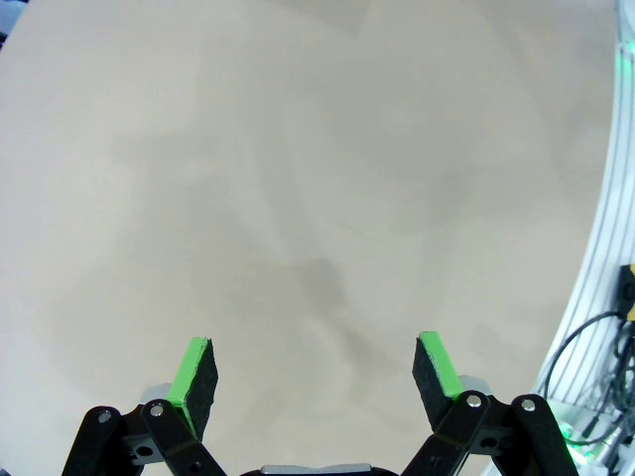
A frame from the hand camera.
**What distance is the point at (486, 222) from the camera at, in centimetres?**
Close to 24.3 cm.

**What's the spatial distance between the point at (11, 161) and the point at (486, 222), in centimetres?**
Looks like 39.5 cm.

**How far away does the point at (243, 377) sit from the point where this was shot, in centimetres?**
I'd estimate 23.9 cm.

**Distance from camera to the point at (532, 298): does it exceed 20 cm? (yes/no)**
yes

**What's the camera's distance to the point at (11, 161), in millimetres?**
Somewhere near 227 mm.

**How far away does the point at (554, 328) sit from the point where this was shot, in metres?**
Its depth is about 0.247 m.

